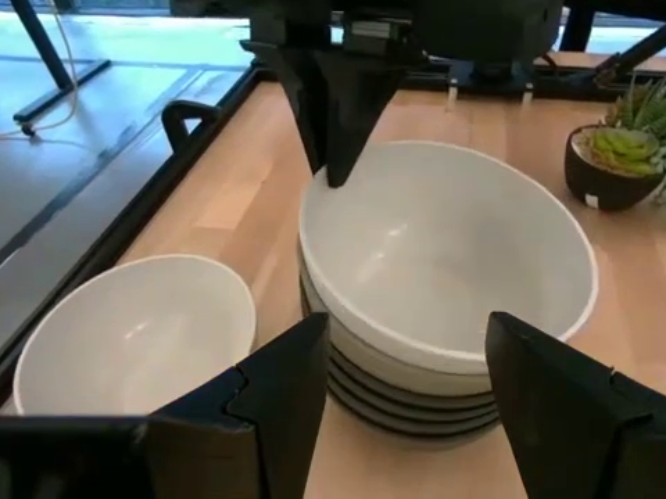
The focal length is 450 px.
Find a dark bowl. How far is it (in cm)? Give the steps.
Pixel: (608, 191)
Opposite edges: (567, 148), (640, 201)
Span in pixels = √((640 − 567)² + (201 − 148)²) = 90 px
True span ≈ 9.0 cm
Distance = focal length × true span / span in pixels = 450 × 9.0 / 90 = 45.0 cm
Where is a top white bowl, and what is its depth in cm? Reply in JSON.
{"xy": [441, 241], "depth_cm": 29.4}
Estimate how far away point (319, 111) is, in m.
0.230
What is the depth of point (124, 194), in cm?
192.9
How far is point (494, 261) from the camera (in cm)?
28.1
